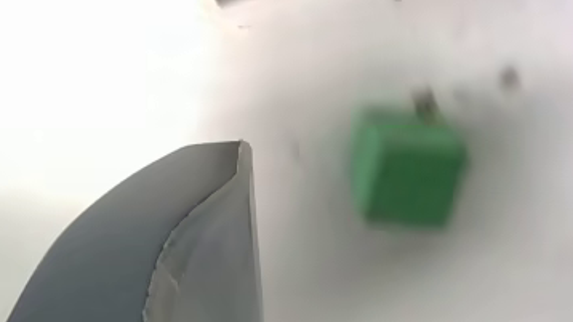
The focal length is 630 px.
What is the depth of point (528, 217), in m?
0.327
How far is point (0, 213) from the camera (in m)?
0.312
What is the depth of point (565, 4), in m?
0.272
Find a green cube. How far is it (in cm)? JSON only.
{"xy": [410, 157], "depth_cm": 25.9}
